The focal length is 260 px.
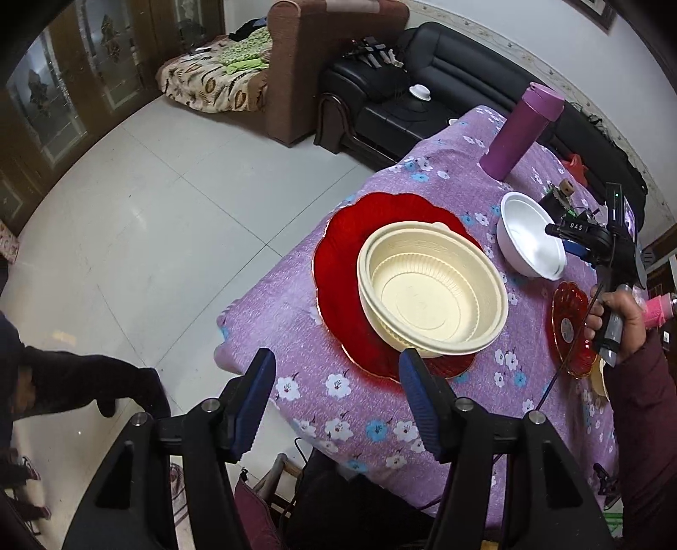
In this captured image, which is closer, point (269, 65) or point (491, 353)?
point (491, 353)

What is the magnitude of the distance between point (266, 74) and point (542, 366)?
152.4 centimetres

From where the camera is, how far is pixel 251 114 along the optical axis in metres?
1.450

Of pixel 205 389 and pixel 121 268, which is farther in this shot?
pixel 121 268

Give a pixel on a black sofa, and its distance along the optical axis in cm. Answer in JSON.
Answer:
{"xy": [444, 85], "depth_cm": 104.9}

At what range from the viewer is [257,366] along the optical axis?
98mm

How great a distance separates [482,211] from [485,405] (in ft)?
0.940

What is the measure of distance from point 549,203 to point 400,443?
1.646 ft

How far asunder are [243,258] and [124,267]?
2.293 feet

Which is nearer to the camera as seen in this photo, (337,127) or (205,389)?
(205,389)

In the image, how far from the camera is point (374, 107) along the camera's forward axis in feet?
3.335

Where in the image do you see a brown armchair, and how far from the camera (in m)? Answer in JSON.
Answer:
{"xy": [296, 63], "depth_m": 0.853}

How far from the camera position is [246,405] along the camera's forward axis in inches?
3.05

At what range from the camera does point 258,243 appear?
1158 millimetres

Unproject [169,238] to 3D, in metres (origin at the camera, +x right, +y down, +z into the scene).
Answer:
(-0.862, -0.235, 1.110)

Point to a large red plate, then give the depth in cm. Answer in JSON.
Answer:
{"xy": [338, 271], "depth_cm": 23.0}

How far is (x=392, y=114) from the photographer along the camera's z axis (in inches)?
39.71

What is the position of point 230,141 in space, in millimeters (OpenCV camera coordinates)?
(-696, -930, 1392)

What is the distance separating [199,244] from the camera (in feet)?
3.672

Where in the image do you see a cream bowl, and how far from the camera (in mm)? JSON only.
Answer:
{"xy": [432, 291], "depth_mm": 259}

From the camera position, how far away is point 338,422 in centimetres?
22.4
